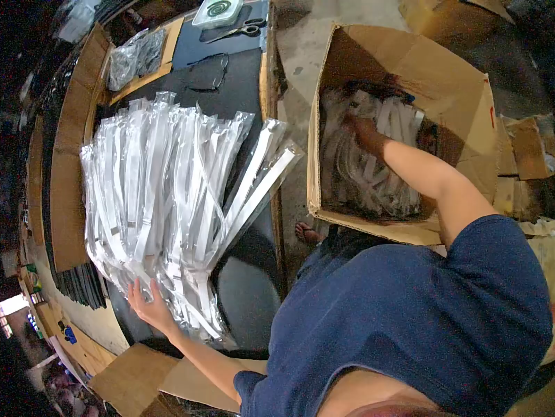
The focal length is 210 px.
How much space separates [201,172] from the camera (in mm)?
504

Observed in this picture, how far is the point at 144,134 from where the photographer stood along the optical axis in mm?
459

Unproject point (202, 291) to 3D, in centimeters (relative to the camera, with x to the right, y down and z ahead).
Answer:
(-22.2, 23.5, 55.0)

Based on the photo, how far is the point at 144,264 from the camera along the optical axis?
1.574 feet

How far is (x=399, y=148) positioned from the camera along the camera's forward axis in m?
0.329

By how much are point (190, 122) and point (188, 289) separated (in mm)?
455

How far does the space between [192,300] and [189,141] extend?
17.56 inches

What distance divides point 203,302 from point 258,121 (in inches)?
20.76

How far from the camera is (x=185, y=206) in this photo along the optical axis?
511 millimetres

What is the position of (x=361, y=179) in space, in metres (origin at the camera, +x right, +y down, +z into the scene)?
(0.236, -0.083, 0.568)

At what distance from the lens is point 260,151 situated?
1.666 ft

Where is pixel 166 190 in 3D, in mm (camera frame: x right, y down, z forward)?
(-295, -46, 508)

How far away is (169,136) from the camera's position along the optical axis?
48.0cm

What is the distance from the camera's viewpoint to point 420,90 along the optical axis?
48.7 centimetres

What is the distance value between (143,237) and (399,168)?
599 millimetres

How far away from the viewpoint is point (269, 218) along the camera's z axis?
1.743 ft

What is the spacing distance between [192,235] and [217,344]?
15.41 inches

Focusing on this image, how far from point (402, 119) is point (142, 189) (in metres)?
0.737
